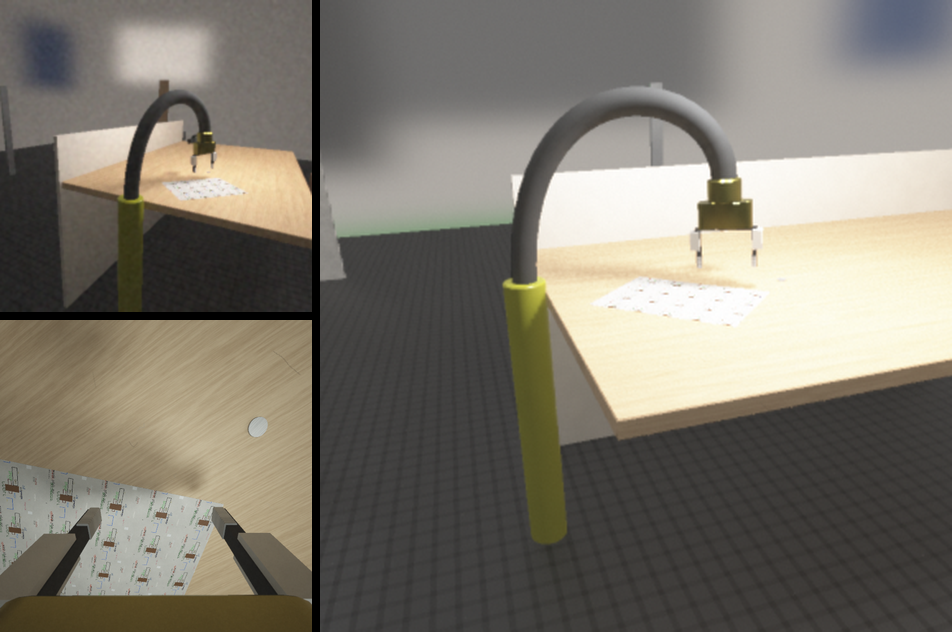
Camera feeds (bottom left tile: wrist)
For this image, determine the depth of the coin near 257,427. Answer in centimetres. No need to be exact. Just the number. 15
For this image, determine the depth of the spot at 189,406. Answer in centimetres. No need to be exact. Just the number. 15
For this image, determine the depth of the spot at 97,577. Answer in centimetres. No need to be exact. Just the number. 21
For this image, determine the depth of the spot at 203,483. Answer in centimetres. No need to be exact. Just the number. 17
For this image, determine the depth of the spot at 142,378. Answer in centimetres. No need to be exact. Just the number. 14
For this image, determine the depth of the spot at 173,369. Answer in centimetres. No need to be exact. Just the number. 14
